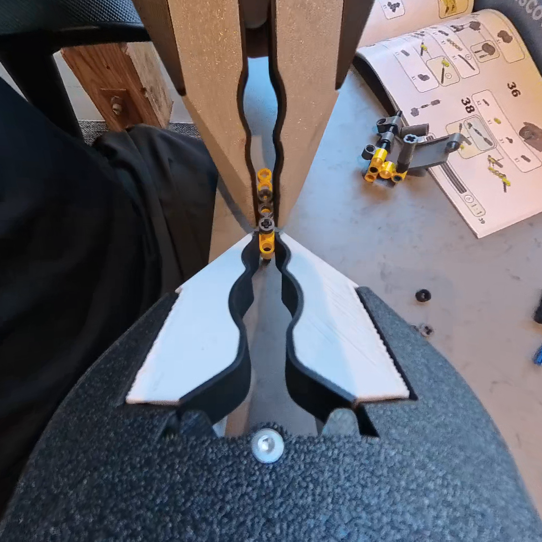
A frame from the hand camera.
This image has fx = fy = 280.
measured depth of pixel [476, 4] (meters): 0.25
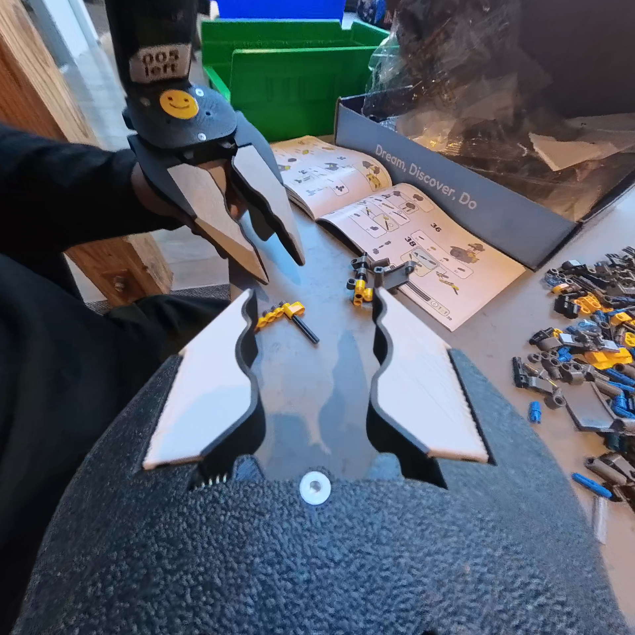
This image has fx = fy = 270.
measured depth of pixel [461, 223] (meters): 0.30
